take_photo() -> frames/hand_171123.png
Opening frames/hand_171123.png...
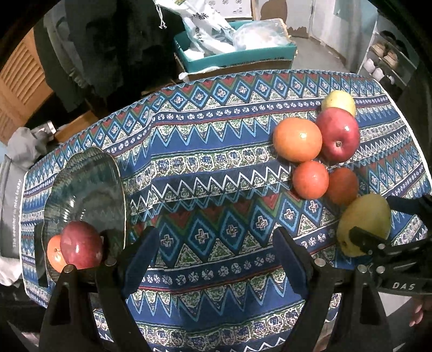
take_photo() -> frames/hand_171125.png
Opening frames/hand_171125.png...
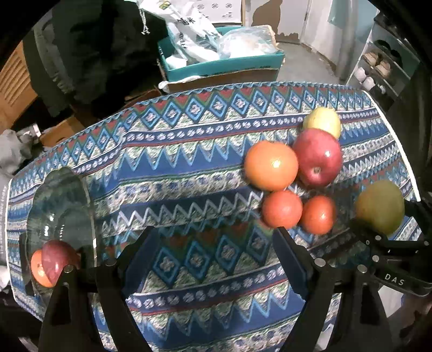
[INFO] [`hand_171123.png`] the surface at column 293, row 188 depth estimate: 19.3 cm.
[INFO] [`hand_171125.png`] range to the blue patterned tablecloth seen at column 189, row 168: 21.0 cm.
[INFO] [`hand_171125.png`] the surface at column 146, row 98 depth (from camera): 58.3 cm.
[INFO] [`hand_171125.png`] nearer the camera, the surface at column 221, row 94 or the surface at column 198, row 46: The surface at column 221, row 94.
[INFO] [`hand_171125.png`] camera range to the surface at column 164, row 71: 37.6 cm.
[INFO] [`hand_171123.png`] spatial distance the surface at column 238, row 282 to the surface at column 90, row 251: 18.1 cm.
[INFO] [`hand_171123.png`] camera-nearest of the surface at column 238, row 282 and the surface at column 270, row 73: The surface at column 238, row 282.
